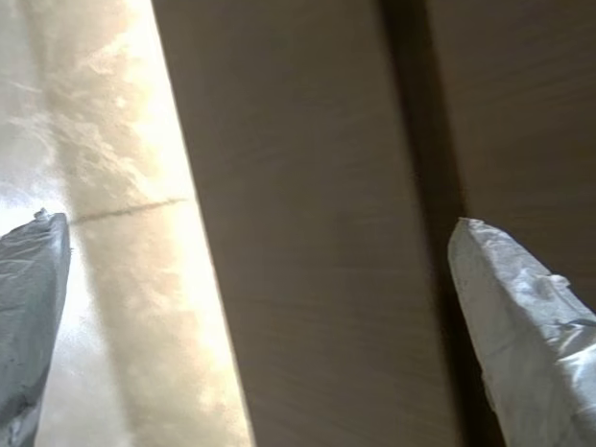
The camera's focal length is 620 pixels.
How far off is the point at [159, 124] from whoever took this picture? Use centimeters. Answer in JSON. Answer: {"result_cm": 71.2}
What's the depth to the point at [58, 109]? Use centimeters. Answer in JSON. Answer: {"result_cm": 65.5}
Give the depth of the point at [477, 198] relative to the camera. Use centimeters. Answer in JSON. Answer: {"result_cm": 25.2}
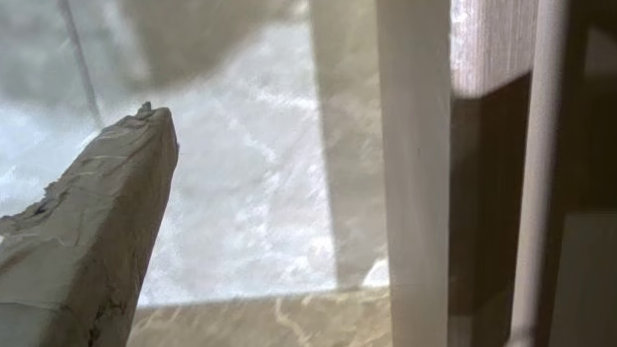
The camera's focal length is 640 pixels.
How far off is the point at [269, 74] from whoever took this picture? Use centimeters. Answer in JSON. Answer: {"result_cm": 60.1}
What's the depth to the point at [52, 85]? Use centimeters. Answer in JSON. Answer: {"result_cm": 61.0}
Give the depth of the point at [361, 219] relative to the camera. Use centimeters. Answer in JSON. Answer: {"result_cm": 68.4}
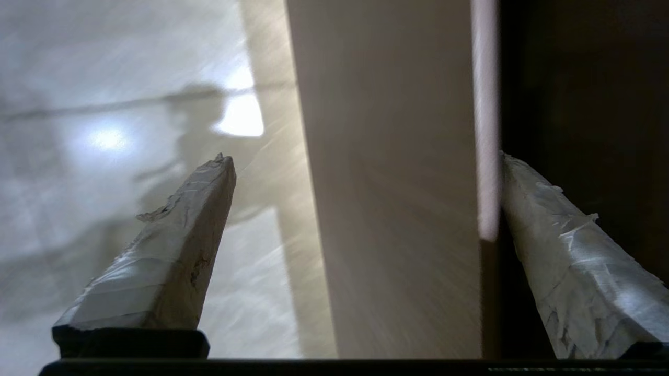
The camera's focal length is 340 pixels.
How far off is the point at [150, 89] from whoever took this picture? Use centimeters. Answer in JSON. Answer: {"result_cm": 45.9}
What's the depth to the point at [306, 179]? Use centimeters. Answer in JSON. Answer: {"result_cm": 53.3}
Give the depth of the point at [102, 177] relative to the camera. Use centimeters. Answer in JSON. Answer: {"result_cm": 47.5}
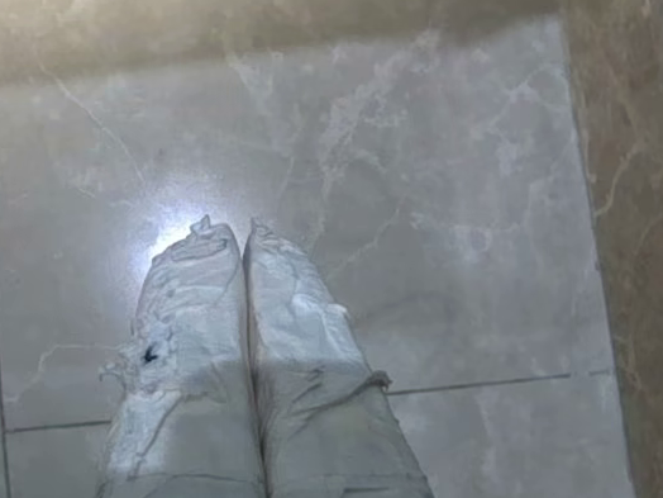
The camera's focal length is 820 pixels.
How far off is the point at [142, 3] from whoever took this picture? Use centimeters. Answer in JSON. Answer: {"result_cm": 78.8}
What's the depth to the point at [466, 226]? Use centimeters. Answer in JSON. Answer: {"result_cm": 79.2}
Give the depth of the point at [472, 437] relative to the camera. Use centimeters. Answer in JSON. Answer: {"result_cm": 76.3}
